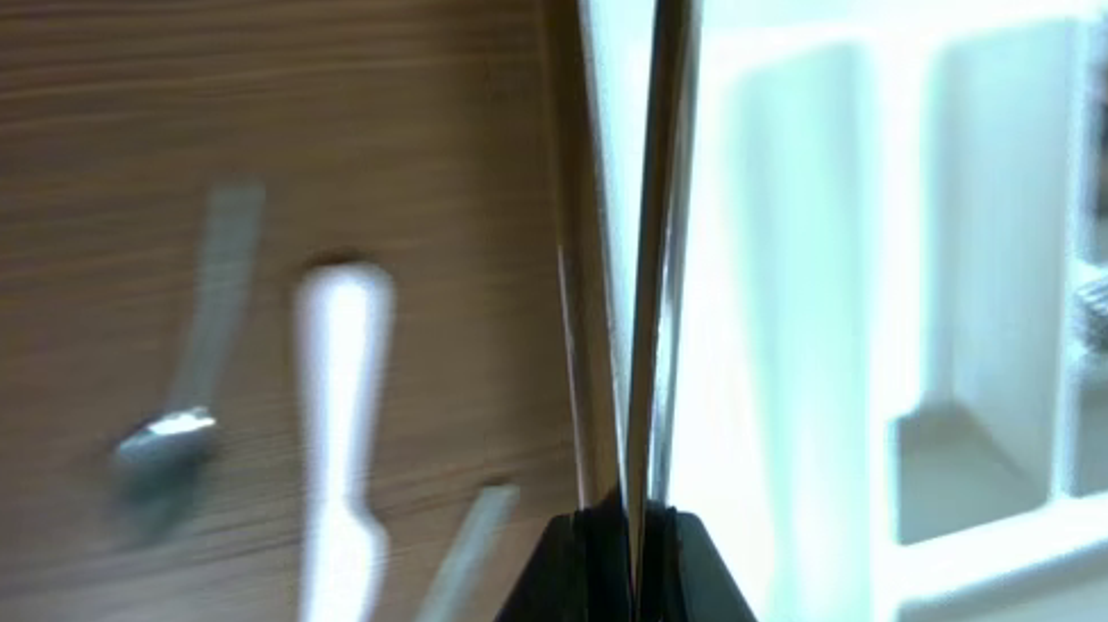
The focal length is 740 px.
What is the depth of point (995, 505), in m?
0.305
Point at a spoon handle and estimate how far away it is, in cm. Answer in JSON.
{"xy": [237, 198], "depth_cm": 24.7}
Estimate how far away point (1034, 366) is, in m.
0.298
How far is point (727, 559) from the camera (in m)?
0.327
